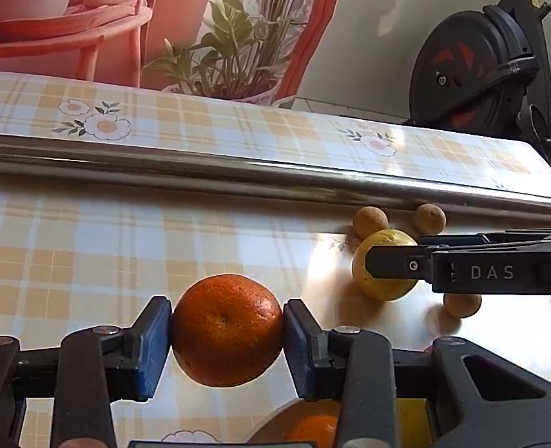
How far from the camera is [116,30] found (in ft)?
2.082

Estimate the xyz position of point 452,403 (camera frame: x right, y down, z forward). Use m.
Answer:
(0.032, 0.032, 0.078)

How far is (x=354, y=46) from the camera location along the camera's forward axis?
1.457m

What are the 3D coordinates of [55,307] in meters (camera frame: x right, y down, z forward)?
(-0.116, 0.046, 0.235)

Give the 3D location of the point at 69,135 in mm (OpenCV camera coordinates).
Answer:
(-159, -68, 343)

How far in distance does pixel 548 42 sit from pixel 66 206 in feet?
4.760

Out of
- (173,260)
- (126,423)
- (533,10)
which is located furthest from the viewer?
(533,10)

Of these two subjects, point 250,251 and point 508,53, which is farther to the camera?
point 508,53

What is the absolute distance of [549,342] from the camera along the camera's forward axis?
339 mm

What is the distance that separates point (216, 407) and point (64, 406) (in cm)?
17.0

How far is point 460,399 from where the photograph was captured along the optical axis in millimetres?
76

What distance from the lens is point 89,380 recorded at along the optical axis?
3.11 inches

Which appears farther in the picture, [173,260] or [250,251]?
[250,251]

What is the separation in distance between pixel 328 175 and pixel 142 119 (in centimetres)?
16.3

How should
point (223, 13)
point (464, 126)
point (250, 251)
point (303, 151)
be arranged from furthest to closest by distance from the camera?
point (464, 126) → point (223, 13) → point (303, 151) → point (250, 251)

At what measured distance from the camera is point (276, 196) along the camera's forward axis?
35.0 cm

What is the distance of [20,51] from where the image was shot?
0.528 meters

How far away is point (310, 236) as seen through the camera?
0.345 metres

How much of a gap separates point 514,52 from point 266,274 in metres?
1.084

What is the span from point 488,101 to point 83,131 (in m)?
1.103

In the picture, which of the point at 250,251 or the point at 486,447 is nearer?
the point at 486,447

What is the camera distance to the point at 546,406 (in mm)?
68

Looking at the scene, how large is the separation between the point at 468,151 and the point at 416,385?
513 mm
